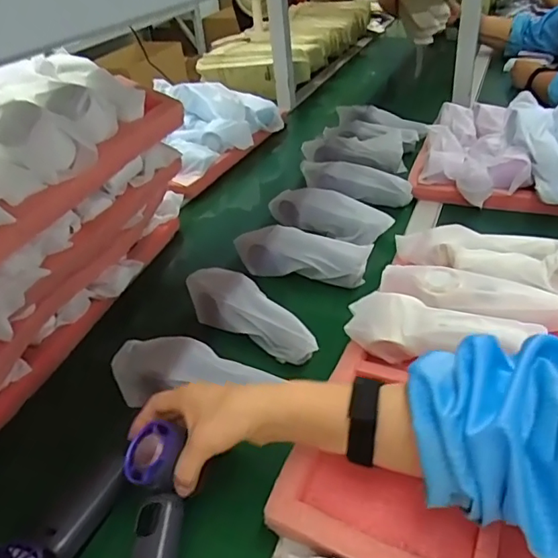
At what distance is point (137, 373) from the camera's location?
1.770 ft

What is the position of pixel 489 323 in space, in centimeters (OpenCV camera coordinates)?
(21.1, 4.4, 50.0)

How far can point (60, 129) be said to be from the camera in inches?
19.97

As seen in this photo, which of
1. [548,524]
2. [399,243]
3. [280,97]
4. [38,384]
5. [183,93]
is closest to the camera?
[548,524]

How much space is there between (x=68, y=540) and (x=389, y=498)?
0.263 meters

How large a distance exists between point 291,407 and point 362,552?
0.378 ft

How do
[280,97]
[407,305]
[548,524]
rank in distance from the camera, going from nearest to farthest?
[548,524] → [407,305] → [280,97]

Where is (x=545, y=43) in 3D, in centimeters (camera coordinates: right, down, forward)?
(83.5, -73.6, 152.0)

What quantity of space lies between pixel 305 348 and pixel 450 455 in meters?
0.230

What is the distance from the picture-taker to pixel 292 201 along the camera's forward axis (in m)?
0.808

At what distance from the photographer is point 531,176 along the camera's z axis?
771 mm

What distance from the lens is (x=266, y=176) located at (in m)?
1.161

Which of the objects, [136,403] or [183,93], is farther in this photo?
[183,93]

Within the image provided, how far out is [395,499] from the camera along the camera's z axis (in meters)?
0.426

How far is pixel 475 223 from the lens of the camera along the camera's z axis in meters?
0.838

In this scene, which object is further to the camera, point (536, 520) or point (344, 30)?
point (344, 30)

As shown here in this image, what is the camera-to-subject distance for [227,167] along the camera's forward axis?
3.348 feet

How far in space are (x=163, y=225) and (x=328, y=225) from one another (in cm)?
26.5

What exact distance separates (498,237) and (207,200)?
0.579 meters

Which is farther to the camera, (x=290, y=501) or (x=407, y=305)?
(x=407, y=305)

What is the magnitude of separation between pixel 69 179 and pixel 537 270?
0.522 m

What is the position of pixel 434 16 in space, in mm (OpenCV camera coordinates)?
(470, -796, 1481)

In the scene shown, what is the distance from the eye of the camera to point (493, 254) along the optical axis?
59.5 cm
